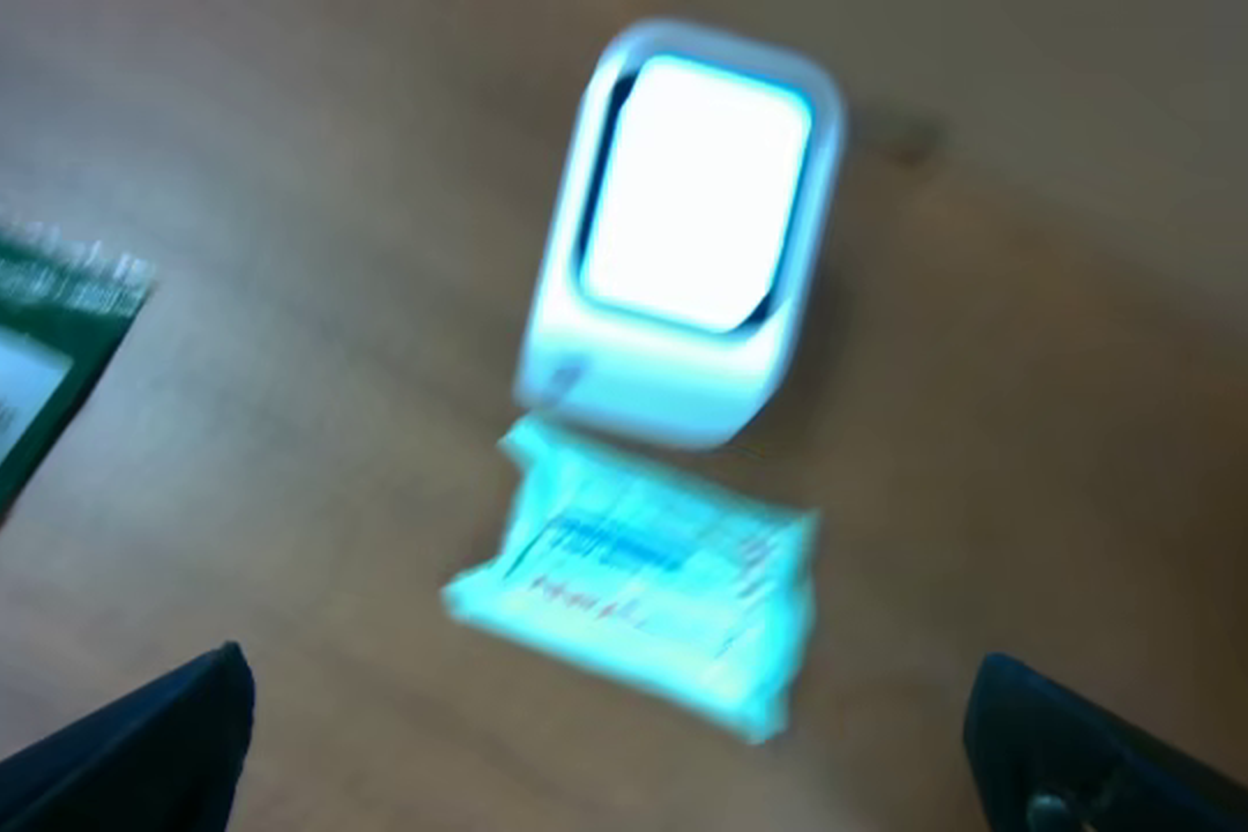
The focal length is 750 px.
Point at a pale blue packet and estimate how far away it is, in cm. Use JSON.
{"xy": [645, 581], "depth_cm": 29.7}
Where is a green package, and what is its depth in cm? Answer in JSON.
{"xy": [3, 313], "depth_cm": 27.5}
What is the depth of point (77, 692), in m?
0.254
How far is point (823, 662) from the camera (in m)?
0.302
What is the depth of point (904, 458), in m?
0.331
